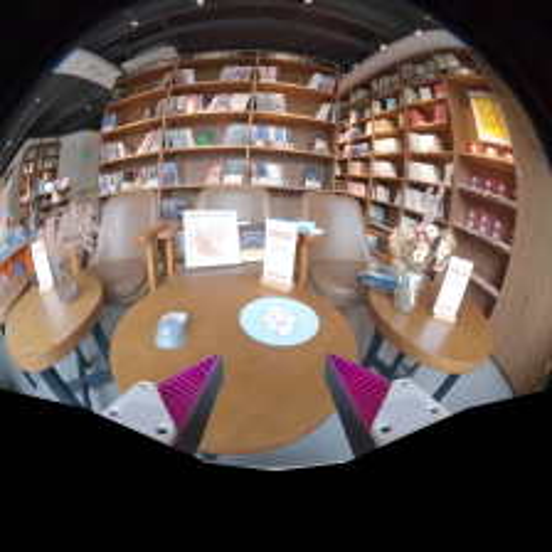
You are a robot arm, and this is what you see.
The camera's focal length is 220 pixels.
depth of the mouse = 40.4 cm
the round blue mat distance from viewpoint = 52.9 cm
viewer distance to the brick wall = brick wall not found
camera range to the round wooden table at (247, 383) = 35.2 cm
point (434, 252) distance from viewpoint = 45.8 cm
